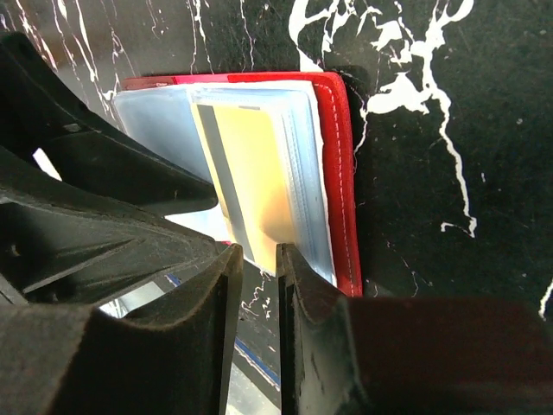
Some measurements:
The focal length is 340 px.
Of the spot at pixel 131,175 and the spot at pixel 25,73, the shallower in depth is the spot at pixel 25,73.
distance from the spot at pixel 25,73 to the spot at pixel 199,105 is roughly 75 millimetres
The z-distance from the camera to the spot at pixel 115,124 is 266 millimetres.
